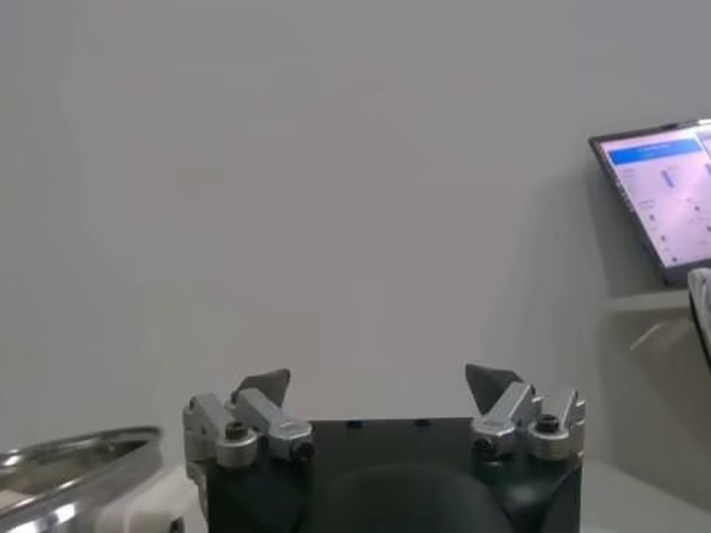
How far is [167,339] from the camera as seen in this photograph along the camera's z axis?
0.663 meters

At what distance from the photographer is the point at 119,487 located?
0.285m

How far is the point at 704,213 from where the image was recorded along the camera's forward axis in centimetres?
65.3

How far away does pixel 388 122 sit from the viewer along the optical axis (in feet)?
2.334

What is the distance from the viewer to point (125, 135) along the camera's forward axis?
682mm

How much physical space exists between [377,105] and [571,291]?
402 millimetres

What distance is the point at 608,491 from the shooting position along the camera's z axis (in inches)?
21.61

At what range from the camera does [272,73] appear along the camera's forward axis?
705 millimetres

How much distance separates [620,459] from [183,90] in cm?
82.9

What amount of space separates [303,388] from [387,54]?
0.508m

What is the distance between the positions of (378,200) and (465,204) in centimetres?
13.0

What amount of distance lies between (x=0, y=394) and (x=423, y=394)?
571 mm

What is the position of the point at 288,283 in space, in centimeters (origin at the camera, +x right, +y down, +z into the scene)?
(-9.5, 2.4, 68.3)

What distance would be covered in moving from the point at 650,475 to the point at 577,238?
0.363 meters

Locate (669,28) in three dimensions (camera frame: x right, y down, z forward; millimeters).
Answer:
(509, -386, 760)

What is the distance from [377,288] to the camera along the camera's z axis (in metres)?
0.690

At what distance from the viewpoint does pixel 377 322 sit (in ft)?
2.250

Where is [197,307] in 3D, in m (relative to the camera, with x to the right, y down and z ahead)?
(-0.221, 0.058, 0.670)
